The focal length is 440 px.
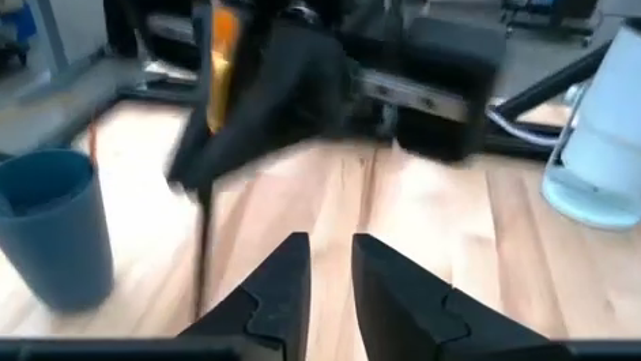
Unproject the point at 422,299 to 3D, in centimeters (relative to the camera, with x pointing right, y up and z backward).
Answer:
(1.6, -1.9, -7.1)

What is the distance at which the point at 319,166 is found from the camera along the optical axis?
0.551 meters

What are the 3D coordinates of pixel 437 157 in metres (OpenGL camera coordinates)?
(0.053, 0.011, -0.206)

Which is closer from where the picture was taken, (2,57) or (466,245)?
(466,245)

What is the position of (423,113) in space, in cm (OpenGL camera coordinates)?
(4.4, 2.9, -19.4)

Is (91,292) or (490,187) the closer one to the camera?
(91,292)

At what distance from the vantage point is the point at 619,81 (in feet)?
1.383

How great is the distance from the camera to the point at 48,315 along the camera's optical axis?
1.160ft

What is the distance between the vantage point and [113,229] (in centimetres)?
44.0

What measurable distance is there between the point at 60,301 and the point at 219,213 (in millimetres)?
175

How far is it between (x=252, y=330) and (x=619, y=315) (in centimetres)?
44.0

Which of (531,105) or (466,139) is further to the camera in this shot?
(531,105)

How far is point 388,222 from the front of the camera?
474 millimetres

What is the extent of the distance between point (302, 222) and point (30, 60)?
3.053m

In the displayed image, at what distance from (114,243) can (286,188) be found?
19.3 cm

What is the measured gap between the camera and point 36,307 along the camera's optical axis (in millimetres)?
359

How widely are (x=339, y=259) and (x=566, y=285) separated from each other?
0.690 feet

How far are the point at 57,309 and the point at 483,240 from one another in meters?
0.402

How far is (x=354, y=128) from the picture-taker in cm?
61.4

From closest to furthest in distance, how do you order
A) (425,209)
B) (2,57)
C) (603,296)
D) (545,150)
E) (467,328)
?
(467,328)
(603,296)
(425,209)
(545,150)
(2,57)

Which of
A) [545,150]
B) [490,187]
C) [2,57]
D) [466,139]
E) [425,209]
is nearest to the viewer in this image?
[466,139]

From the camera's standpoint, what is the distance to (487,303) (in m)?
0.397

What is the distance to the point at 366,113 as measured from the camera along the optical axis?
0.605 meters
